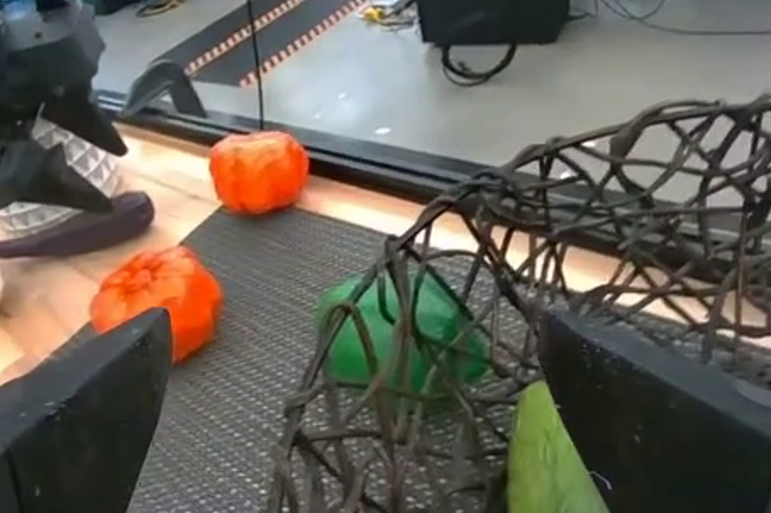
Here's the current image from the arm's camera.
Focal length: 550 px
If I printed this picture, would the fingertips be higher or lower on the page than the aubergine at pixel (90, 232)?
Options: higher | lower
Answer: lower
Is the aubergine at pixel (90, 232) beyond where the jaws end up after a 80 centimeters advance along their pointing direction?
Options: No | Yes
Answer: No
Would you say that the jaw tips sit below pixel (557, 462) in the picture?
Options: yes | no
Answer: no
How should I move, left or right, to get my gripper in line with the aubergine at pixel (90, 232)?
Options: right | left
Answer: left
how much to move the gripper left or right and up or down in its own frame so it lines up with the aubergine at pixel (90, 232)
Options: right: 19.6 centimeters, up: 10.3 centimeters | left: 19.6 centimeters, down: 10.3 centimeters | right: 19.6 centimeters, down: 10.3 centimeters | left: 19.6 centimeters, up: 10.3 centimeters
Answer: left: 19.6 centimeters, down: 10.3 centimeters
